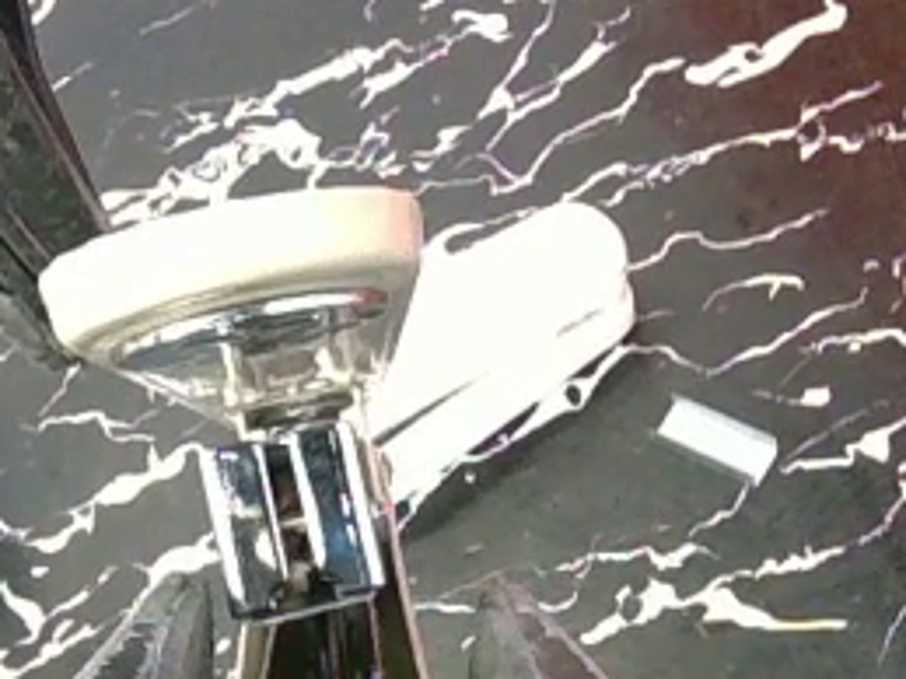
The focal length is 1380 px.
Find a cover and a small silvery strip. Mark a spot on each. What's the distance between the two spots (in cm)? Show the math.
Cover: at (236, 274), depth ≈ 11.8 cm
Small silvery strip: at (715, 432), depth ≈ 37.1 cm
Offset across the image ≈ 10.5 cm
Depth offset = 37.1 - 11.8 = 25.3 cm
Distance = √(offset across the image² + depth offset²) = √(10.5² + 25.3²) = 27.4 cm
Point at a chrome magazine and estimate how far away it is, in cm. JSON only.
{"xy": [299, 519], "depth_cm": 13.2}
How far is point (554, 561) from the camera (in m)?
0.368
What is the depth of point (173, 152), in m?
0.482
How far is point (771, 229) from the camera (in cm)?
39.7
